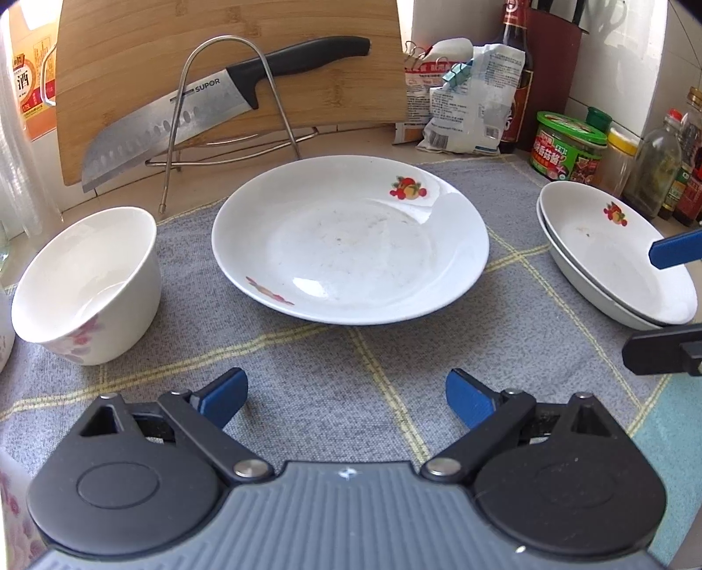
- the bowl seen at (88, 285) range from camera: 17.1 centimeters.
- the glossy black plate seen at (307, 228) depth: Not found.
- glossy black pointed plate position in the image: Glossy black pointed plate not found.
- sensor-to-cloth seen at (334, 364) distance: 16.4 centimeters.
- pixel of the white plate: (351, 246)
